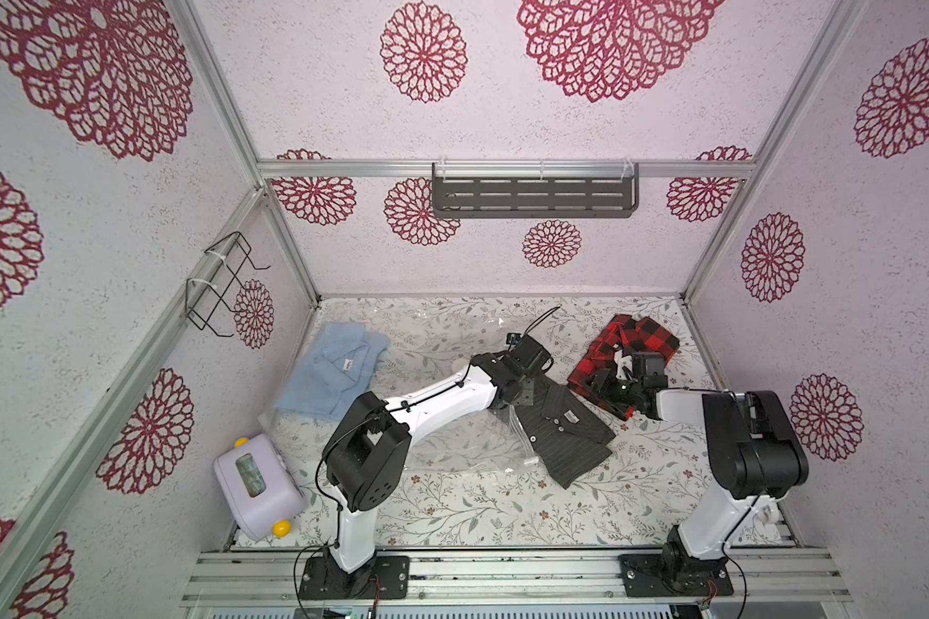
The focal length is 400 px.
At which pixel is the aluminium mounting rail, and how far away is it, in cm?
(471, 580), 76.6 cm
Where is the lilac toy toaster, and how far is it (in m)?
(261, 494), 0.765 m
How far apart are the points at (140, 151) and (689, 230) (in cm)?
122.6
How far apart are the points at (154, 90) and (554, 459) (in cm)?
101.2
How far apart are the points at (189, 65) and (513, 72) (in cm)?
62.1
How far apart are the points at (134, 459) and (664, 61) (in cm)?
120.2
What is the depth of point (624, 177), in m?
0.945
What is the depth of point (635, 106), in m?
0.857
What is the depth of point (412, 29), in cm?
75.2
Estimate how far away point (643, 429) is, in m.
0.959
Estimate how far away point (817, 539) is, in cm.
80.7
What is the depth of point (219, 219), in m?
0.847
